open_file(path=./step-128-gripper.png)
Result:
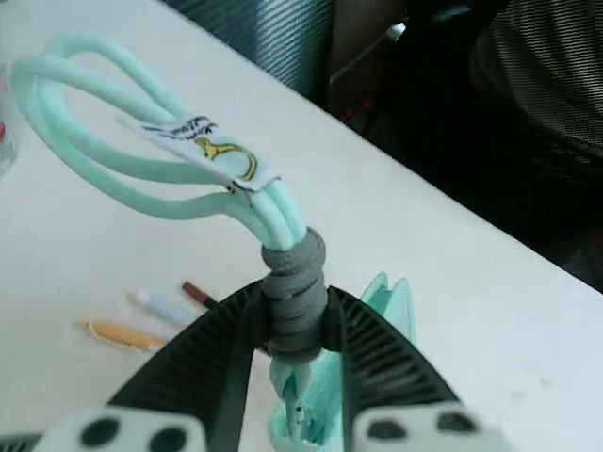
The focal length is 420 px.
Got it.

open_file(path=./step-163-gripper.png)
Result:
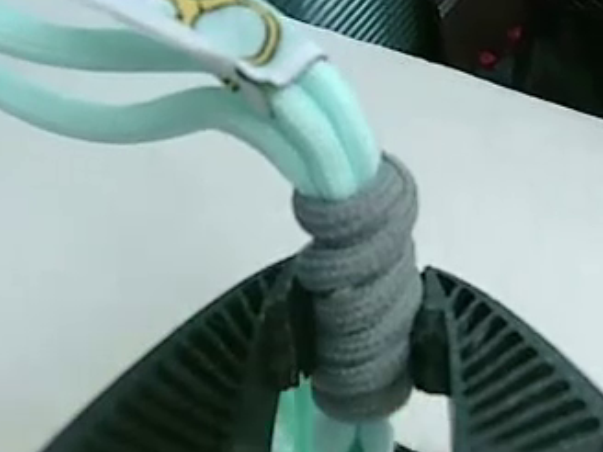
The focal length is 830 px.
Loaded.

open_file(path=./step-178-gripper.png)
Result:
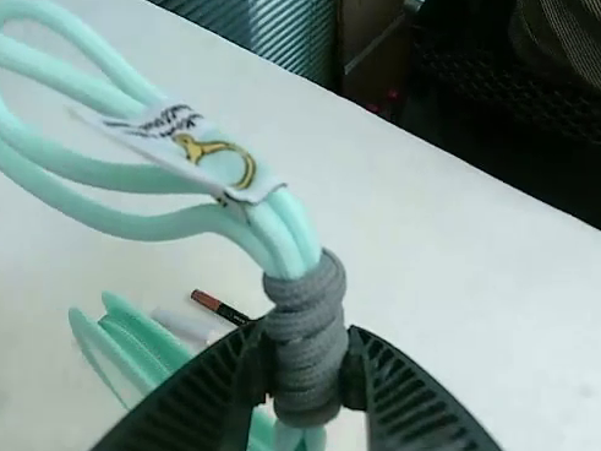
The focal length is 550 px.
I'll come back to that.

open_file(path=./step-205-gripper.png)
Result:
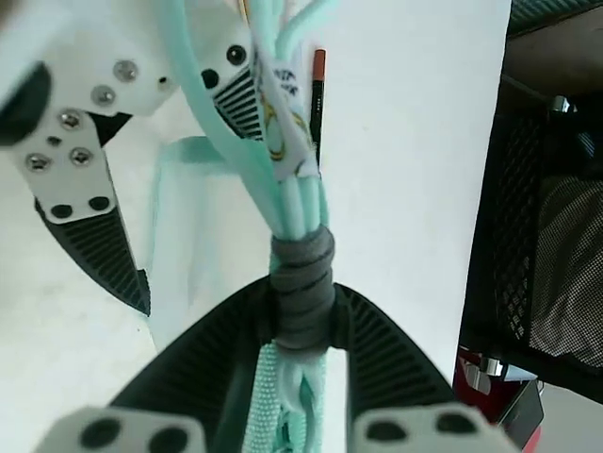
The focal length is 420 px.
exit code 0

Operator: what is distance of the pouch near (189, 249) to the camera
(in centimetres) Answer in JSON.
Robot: {"value_cm": 27.8}
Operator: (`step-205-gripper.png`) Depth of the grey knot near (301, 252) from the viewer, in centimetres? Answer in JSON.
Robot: {"value_cm": 11.7}
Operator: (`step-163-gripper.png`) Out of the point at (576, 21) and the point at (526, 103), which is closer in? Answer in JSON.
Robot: {"value": "point at (526, 103)"}
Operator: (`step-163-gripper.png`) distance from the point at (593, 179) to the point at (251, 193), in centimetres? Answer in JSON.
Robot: {"value_cm": 21.8}
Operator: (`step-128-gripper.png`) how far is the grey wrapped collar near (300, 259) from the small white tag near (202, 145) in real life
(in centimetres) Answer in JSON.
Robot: {"value_cm": 3.9}
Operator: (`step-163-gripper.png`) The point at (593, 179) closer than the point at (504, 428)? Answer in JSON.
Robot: {"value": false}
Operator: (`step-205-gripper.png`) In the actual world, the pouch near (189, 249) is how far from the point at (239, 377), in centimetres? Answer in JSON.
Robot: {"value_cm": 19.3}
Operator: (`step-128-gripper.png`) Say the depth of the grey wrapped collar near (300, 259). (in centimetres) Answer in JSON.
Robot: {"value_cm": 11.6}
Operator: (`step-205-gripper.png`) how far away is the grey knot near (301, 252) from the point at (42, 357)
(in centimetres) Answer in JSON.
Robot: {"value_cm": 22.1}
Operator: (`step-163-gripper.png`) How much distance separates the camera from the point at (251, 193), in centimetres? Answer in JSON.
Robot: {"value_cm": 54.1}
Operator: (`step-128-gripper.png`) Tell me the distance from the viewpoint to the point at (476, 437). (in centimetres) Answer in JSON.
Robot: {"value_cm": 7.2}
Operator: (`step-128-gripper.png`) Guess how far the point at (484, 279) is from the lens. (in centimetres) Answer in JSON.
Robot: {"value_cm": 44.7}
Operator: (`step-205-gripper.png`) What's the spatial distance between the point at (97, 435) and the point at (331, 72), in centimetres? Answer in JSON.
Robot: {"value_cm": 25.9}
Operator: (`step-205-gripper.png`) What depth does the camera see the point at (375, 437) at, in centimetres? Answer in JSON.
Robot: {"value_cm": 7.4}
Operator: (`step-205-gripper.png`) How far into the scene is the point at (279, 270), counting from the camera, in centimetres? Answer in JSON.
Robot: {"value_cm": 12.0}
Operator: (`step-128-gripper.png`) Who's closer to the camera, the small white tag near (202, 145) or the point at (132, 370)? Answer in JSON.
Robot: {"value": "small white tag near (202, 145)"}
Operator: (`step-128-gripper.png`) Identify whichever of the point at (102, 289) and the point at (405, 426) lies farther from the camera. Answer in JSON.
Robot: {"value": "point at (102, 289)"}
